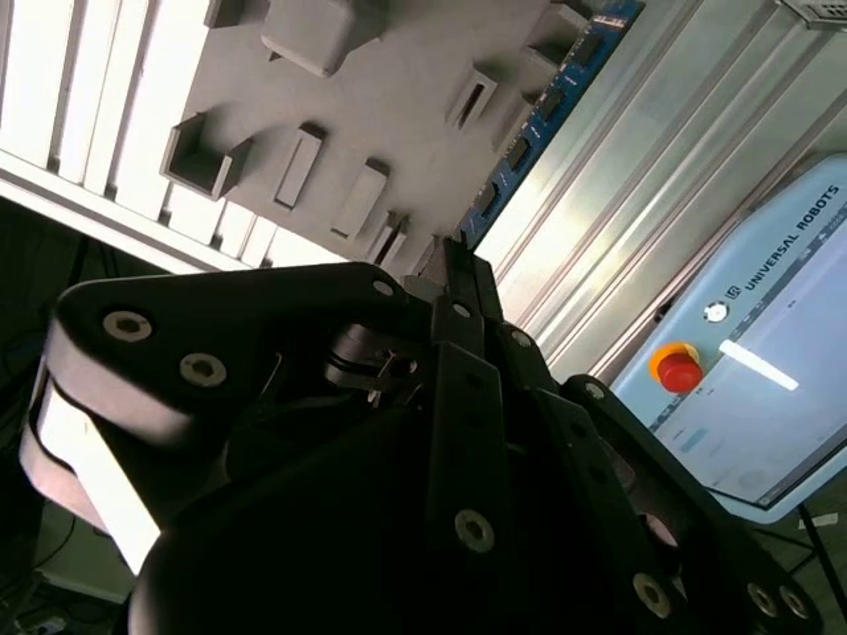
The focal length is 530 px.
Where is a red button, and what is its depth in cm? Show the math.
Pixel: (680, 373)
Endpoints: (658, 373), (703, 373)
Apparent size = 703 - 658 = 45 px
Real size ~ 3.1 cm
Depth = focal length * real size / apparent size = 530 * 3.1 / 45 = 36.5 cm
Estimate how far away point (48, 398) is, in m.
0.08
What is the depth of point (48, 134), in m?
0.35
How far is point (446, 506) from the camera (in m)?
0.07
